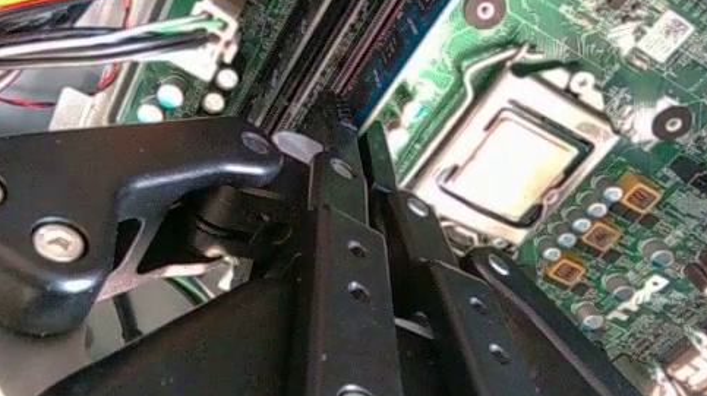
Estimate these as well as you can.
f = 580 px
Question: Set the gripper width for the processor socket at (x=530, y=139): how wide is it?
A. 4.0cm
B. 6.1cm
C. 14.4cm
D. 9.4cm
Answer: B

